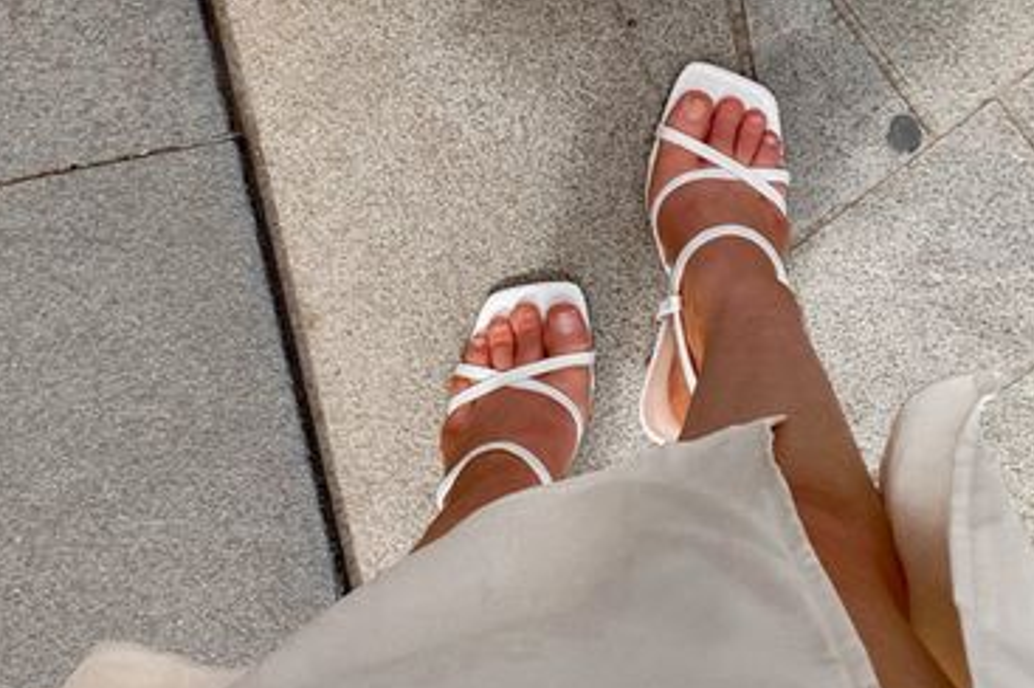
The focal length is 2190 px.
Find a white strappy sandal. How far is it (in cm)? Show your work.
Location: (677, 269)
Edge pixels: (657, 446), (731, 69)
Size in the image = sqrt((731 - 657)^2 + (446 - 69)^2) = 384 px
True size: about 22.7 cm
Distance from the camera = focal length * true size / size in the image = 2190 * 22.7 / 384 = 129.5 cm
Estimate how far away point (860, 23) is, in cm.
129.5
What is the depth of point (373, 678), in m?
0.906
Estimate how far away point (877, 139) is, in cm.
130.3
